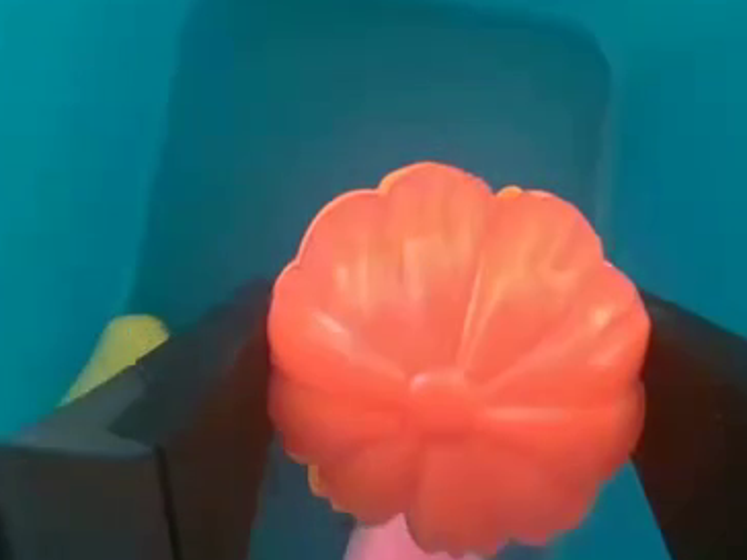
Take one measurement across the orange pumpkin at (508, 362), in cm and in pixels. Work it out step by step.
Actual size ~ 4.7 cm
Opposite edges: (271, 346), (638, 372)
Apparent size = sqrt((638 - 271)**2 + (372 - 346)**2) = 368 px
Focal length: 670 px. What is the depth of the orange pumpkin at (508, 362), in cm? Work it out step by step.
Depth = focal length * actual size / apparent size = 670 * 4.7 / 368 = 8.6 cm
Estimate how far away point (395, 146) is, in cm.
16.4
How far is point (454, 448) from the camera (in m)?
0.08
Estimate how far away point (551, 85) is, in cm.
16.3
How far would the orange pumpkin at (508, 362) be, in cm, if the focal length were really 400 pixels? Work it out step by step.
Depth = focal length * actual size / apparent size = 400 * 4.7 / 368 = 5.1 cm
